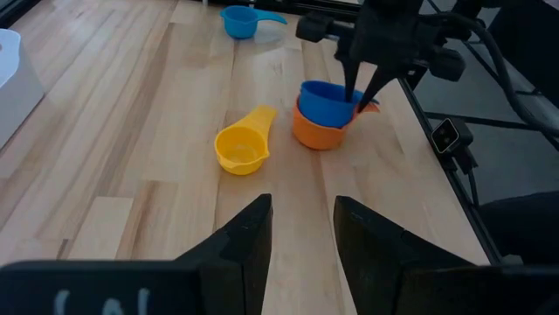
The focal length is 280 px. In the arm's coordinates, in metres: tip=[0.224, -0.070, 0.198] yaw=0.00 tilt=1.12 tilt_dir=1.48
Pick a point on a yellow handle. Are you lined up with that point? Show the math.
Yellow handle: at (257, 121)
Where the gripper would land if lowered straight down: below the image
Gap right in the image ≈ -0.017 m
Gap up in the image ≈ 0.245 m
Image right, in the arm's axes = (cos(yaw), sin(yaw)) = (cos(0.00), sin(0.00)) = (1.000, 0.000)
Image up, in the arm's axes = (-sin(yaw), cos(yaw)) = (0.000, 1.000)
Move = gap right * image right + gap up * image up = -0.017 * (1.000, 0.000) + 0.245 * (0.000, 1.000) = (-0.017, 0.245) m
Goal = tip + move = (0.224, -0.070) + (-0.017, 0.245) = (0.207, 0.175) m
Length of the move = sqrt((-0.017)^2 + 0.245^2) = 0.246 m
Lined up (within 0.02 m)? 0.246 >= 0.02, so no
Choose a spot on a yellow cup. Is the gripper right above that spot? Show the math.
Yellow cup: at (241, 140)
Where the gripper would land if lowered straight down: below the image
Gap right in the image ≈ -0.035 m
Gap up in the image ≈ 0.221 m
Image right, in the arm's axes = (cos(yaw), sin(yaw)) = (cos(0.00), sin(0.00)) = (1.000, 0.000)
Image up, in the arm's axes = (-sin(yaw), cos(yaw)) = (0.000, 1.000)
Move = gap right * image right + gap up * image up = -0.035 * (1.000, 0.000) + 0.221 * (0.000, 1.000) = (-0.035, 0.221) m
Goal = tip + move = (0.224, -0.070) + (-0.035, 0.221) = (0.189, 0.151) m
Length of the move = sqrt((-0.035)^2 + 0.221^2) = 0.224 m
Lined up (within 0.02 m)? 0.224 >= 0.02, so no
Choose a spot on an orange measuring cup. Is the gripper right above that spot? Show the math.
Orange measuring cup: at (319, 136)
Where the gripper would land if lowered straight down: below the image
Gap right in the image ≈ 0.070 m
Gap up in the image ≈ 0.231 m
Image right, in the arm's axes = (cos(yaw), sin(yaw)) = (cos(0.00), sin(0.00)) = (1.000, 0.000)
Image up, in the arm's axes = (-sin(yaw), cos(yaw)) = (0.000, 1.000)
Move = gap right * image right + gap up * image up = 0.070 * (1.000, 0.000) + 0.231 * (0.000, 1.000) = (0.070, 0.231) m
Goal = tip + move = (0.224, -0.070) + (0.070, 0.231) = (0.294, 0.161) m
Length of the move = sqrt(0.070^2 + 0.231^2) = 0.241 m
Lined up (within 0.02 m)? 0.241 >= 0.02, so no
